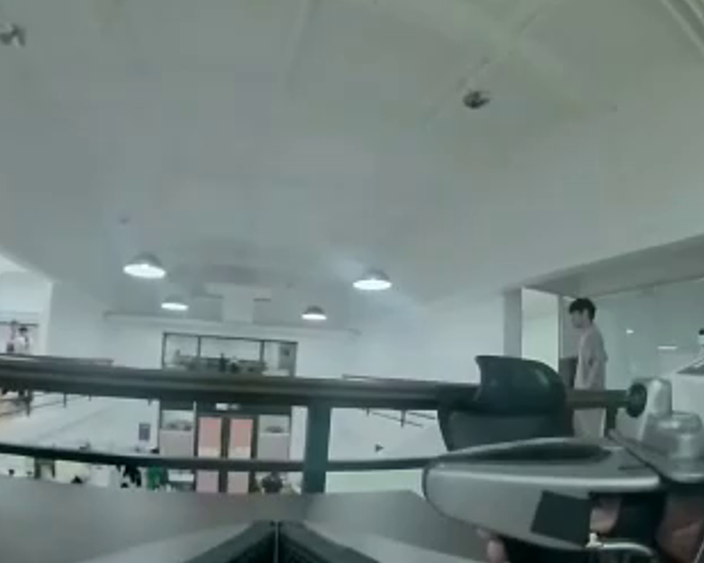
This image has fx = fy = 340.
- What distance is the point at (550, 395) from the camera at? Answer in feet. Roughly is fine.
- 3 feet
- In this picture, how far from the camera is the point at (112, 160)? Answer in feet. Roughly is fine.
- 11 feet
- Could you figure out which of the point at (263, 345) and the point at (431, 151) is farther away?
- the point at (263, 345)
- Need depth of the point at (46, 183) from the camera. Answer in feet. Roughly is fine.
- 10 feet
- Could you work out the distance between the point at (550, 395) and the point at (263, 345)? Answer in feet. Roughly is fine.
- 19 feet
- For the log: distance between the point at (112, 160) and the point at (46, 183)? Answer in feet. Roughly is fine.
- 3 feet
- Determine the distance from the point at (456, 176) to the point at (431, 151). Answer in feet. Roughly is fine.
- 2 feet
